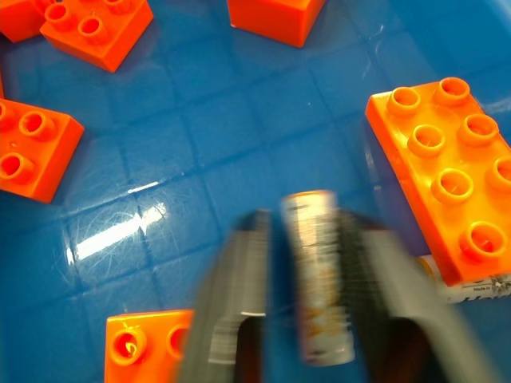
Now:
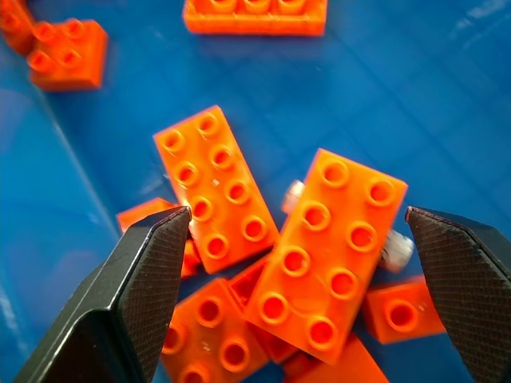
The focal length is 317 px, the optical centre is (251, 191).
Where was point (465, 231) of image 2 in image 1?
on the gripper
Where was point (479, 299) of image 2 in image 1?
on the gripper
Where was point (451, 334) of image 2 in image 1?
on the gripper
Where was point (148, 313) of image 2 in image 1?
on the gripper
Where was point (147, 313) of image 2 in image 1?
on the gripper
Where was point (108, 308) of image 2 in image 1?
on the gripper
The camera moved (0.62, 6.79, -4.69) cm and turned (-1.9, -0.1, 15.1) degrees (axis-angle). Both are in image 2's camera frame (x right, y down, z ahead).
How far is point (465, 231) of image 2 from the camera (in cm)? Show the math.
Match in image 1: it moves with the camera, so can't triangulate
Depth ≈ 7.4 cm
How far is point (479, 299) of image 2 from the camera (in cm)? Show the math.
Match in image 1: it moves with the camera, so can't triangulate
Depth ≈ 6.7 cm
